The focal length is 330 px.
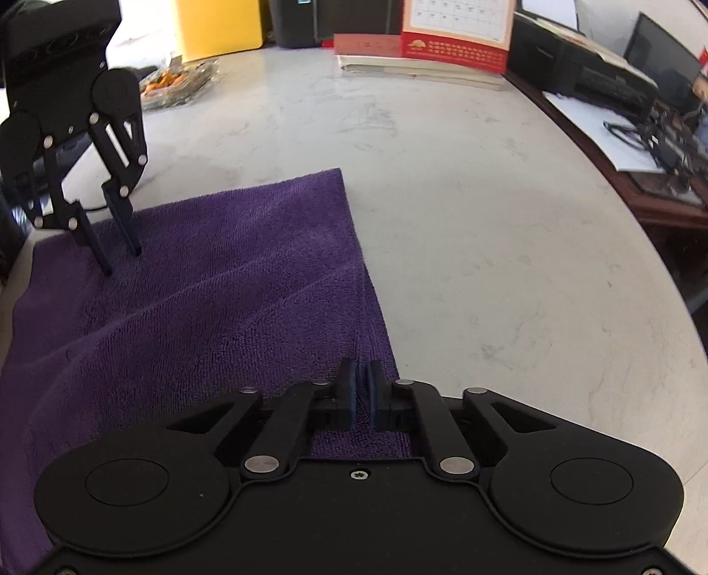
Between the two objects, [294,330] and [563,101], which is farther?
[563,101]

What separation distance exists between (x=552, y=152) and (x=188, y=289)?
0.395m

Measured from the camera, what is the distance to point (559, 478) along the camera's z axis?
47 mm

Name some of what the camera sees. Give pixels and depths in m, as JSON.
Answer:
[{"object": "desk calendar", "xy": [455, 35], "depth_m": 0.364}]

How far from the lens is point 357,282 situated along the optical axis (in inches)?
7.55

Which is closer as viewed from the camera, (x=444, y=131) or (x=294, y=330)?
(x=294, y=330)

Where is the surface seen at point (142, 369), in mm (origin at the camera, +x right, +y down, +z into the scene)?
(-112, 41, 143)

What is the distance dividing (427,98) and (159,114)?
0.373m

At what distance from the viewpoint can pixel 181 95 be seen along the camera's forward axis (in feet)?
1.165

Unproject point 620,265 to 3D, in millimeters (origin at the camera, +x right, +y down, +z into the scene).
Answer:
(232, -22, 226)

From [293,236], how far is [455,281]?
11.0 cm

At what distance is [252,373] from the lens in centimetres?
14.7

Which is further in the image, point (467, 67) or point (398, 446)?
point (467, 67)

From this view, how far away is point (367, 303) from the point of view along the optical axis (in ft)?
0.604

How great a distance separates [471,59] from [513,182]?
0.892 ft

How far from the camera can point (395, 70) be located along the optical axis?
0.405m

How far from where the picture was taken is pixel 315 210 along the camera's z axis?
23.0 cm

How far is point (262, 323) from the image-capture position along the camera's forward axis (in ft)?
0.531
